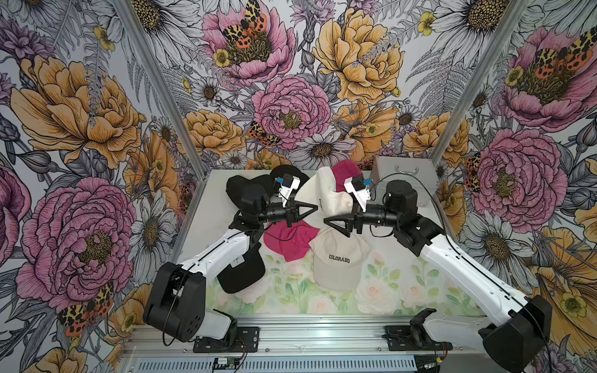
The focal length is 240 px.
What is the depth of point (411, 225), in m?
0.55
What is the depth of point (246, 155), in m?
1.20
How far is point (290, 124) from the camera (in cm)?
106.3
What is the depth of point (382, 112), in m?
1.02
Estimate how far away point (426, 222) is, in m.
0.56
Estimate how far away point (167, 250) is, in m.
0.97
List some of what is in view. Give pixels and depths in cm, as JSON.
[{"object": "black cap with white logo", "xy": [245, 270], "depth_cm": 88.6}, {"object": "black cap", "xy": [234, 186], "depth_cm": 112.3}]
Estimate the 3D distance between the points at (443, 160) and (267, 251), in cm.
93.8
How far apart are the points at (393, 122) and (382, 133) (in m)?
0.07
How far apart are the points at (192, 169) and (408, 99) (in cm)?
105.9
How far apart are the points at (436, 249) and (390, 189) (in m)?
0.16
